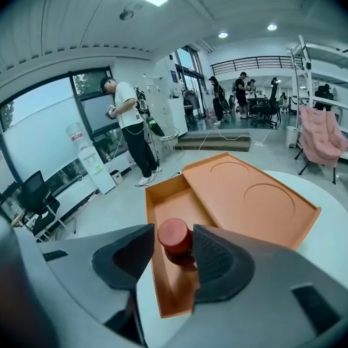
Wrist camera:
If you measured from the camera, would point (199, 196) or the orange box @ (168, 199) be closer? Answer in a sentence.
Of point (199, 196) and the orange box @ (168, 199), nearest the camera position is point (199, 196).
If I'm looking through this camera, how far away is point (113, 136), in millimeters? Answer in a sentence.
Point (113, 136) appears at a camera distance of 2207 millimeters.
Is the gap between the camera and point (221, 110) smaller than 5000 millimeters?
Yes.
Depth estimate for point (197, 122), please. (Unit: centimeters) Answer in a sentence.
The camera sees point (197, 122) at a depth of 404.0 centimeters.
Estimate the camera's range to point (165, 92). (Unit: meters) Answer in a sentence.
From the lens, point (165, 92) is about 2.291 meters away.
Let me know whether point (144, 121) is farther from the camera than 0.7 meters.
Yes.
